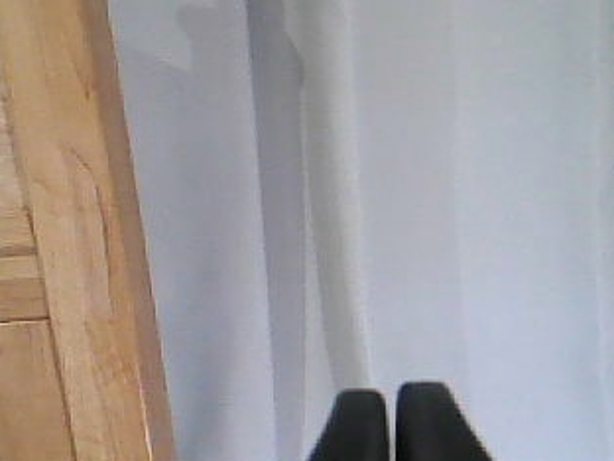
pixel column 148, row 333 camera range = 746 mm
pixel column 546, row 363 distance from viewpoint = 827 mm
pixel column 197, row 8 → pixel column 546, row 363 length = 425 mm
pixel column 193, row 194 depth (from camera) = 893 mm
pixel column 530, row 322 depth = 821 mm
direct distance pixel column 223, row 359–pixel column 278, row 73 = 280 mm
